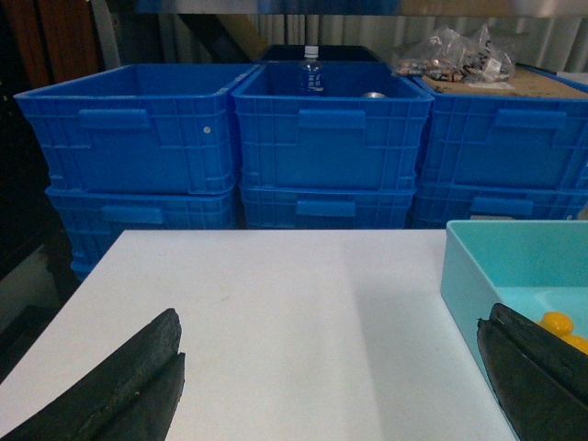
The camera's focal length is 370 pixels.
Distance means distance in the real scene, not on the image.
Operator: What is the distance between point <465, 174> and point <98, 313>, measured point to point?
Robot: Around 61.8 centimeters.
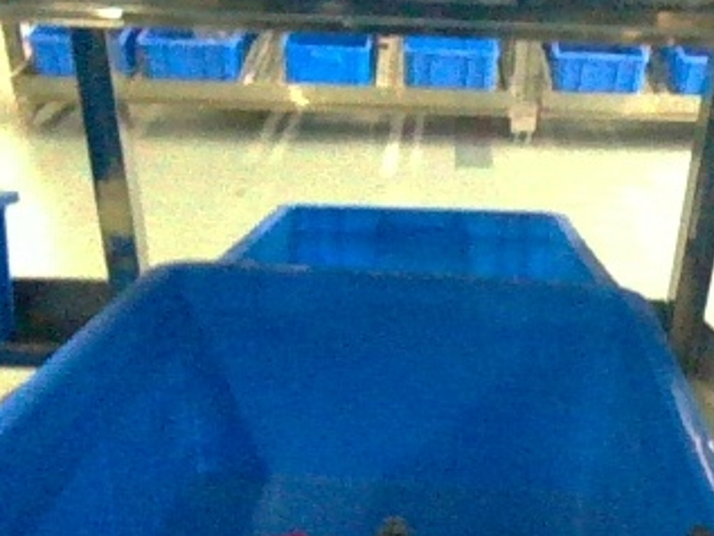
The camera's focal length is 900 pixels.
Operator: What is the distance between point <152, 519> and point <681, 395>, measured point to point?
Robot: Around 33.7 centimeters.
